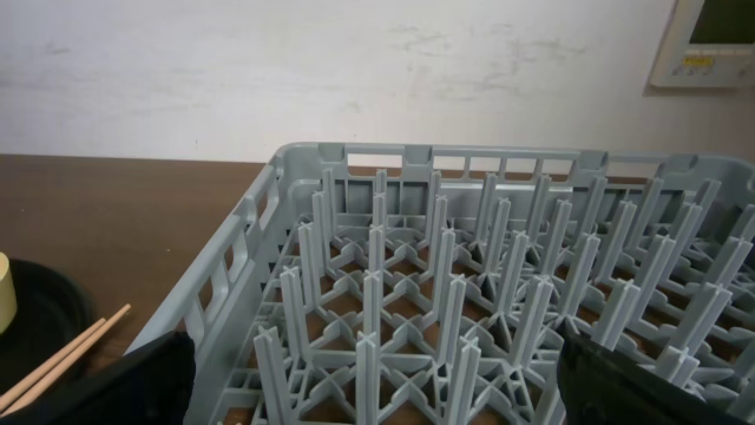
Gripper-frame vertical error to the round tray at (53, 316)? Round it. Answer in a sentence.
The gripper should go 6 inches down.
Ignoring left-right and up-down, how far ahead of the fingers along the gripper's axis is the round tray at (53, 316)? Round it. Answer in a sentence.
It's 7 inches.
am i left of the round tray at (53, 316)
no
